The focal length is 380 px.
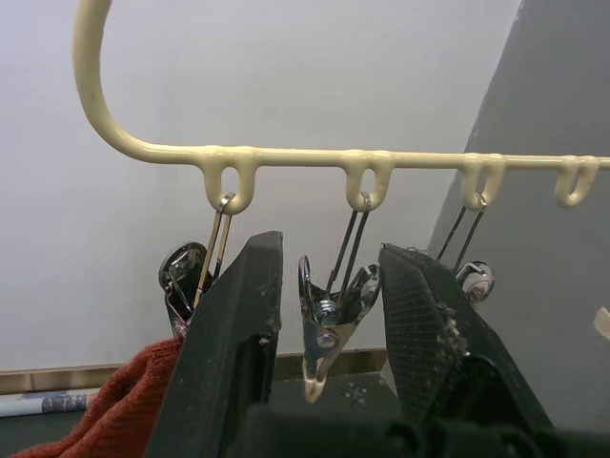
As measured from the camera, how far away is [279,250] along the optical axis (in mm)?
88

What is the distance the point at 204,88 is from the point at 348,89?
0.217m

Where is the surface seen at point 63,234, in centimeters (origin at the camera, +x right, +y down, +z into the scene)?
(-37.8, 1.1, 58.0)

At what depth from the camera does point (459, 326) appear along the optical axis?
6.7cm

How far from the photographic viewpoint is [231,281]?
0.076 m

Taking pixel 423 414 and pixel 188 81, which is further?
pixel 188 81

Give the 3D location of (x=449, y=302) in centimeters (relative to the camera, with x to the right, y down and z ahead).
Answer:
(2.8, 1.5, 7.2)

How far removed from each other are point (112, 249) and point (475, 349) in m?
0.646

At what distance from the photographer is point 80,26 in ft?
0.260

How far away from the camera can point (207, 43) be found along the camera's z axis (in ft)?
1.629

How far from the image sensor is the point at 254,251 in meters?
0.086

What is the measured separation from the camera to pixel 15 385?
712 mm

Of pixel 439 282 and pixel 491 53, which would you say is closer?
pixel 439 282

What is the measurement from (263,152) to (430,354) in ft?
0.221

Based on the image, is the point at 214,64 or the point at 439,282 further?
the point at 214,64

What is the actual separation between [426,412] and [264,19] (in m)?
0.542

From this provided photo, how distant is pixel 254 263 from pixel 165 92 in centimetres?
50.9

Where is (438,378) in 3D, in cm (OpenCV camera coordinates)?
(2.4, 2.7, 6.5)

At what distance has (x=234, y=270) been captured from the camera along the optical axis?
80mm

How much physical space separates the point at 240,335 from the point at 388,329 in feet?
0.138

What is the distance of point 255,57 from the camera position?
1.712 ft
